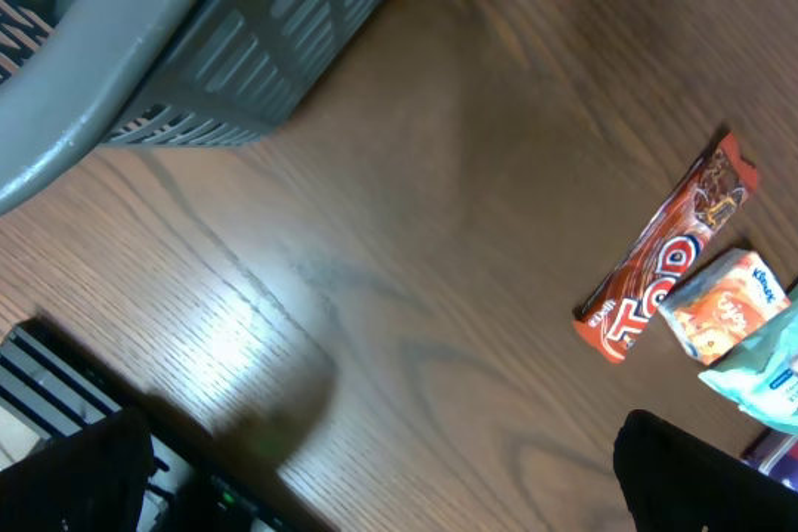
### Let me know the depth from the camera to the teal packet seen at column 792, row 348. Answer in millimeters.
334

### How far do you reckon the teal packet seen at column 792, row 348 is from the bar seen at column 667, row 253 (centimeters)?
10.8

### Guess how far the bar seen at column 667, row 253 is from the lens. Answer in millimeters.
342

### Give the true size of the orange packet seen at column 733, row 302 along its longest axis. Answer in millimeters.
77

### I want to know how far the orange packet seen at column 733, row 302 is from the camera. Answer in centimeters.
33.4

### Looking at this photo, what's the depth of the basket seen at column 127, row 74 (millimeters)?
114

